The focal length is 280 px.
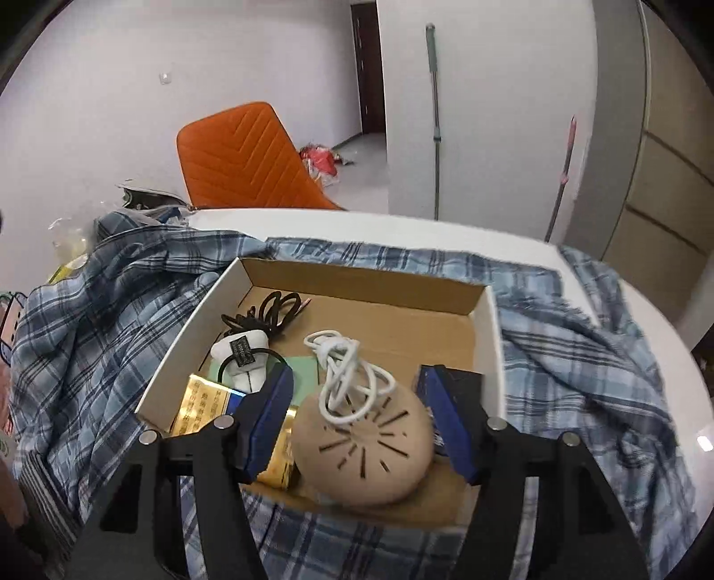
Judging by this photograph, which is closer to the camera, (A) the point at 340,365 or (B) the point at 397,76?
(A) the point at 340,365

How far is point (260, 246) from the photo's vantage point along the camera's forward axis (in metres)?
0.272

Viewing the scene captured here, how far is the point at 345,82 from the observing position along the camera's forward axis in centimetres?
276.2

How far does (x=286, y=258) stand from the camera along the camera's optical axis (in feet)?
0.896

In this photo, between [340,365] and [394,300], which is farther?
[394,300]

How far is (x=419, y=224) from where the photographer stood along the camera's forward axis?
0.358 meters

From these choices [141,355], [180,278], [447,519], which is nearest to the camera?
[447,519]

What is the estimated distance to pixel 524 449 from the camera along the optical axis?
0.061 metres

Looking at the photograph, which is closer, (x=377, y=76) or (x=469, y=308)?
(x=469, y=308)

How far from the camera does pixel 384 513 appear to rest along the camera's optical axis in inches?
5.24

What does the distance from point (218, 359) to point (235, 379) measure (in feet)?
0.063

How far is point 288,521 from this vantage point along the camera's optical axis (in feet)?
0.430

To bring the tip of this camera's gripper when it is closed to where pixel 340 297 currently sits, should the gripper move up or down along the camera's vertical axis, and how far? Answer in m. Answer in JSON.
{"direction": "up", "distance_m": 0.037}

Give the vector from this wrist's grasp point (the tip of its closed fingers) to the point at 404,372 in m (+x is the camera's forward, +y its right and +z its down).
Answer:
(0.076, 0.036, 0.021)

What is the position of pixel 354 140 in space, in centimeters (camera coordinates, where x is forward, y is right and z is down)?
(337.2, -1.1, -219.2)

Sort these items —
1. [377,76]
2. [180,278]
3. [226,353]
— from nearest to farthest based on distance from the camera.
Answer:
[226,353]
[180,278]
[377,76]

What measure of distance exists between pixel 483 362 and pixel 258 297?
0.723 feet

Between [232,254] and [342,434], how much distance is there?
22.5 centimetres

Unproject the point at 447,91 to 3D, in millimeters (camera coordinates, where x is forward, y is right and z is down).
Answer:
(867, 387, -872)

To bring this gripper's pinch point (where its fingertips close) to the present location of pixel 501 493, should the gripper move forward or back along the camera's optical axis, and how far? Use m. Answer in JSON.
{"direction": "back", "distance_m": 0.083}

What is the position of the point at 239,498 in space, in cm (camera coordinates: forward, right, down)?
(4.9, -2.8, 4.9)

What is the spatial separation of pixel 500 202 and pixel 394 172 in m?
0.546

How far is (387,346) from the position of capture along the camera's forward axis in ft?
0.729

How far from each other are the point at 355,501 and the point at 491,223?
54.38 inches

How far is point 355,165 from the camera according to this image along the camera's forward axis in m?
2.643

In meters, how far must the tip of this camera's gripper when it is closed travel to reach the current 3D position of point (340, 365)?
0.020

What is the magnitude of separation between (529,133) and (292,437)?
51.03 inches
